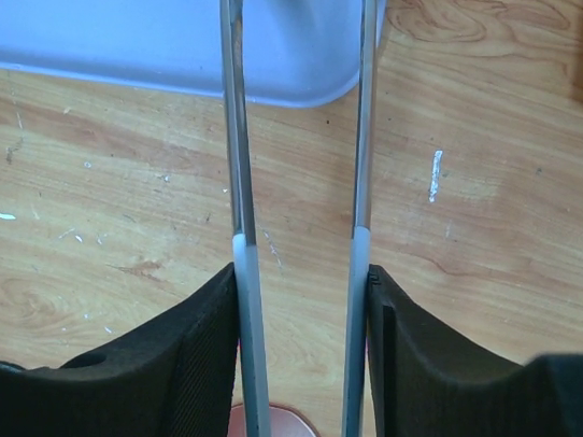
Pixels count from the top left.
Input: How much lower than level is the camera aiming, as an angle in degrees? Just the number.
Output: 72
